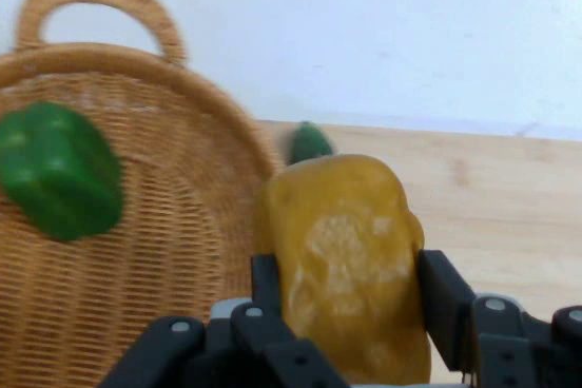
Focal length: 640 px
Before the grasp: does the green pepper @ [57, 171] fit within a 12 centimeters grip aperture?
Yes.

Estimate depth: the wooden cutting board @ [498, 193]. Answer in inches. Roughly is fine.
19

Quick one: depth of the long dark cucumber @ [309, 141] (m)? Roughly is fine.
0.44

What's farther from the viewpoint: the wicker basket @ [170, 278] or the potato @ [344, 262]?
wicker basket

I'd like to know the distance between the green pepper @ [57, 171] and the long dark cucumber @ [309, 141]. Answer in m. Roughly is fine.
0.17

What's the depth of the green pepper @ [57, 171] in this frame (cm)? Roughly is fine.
38

